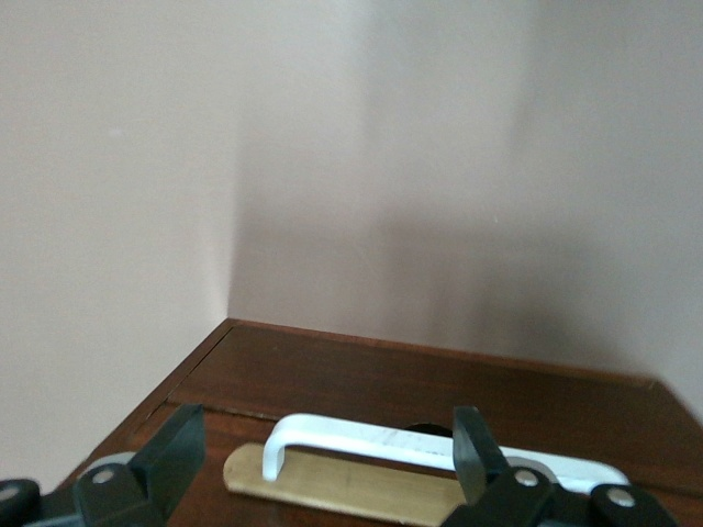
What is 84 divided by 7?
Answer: 84 divided by 7 is 12.
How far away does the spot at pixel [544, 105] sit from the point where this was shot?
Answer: Maybe 269 millimeters.
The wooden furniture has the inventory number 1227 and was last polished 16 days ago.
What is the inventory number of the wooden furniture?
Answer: The inventory number of the wooden furniture is 1227.
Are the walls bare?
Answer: Yes, they are bare.
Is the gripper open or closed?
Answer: The gripper is open, with its two fingers spread well apart.
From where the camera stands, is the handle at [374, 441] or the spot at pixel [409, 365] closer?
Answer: The handle at [374, 441] is closer.
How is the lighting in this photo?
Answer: The lighting is fairly dim, with soft shadows on the wall.
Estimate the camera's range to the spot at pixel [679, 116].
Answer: It's 259 millimeters away.
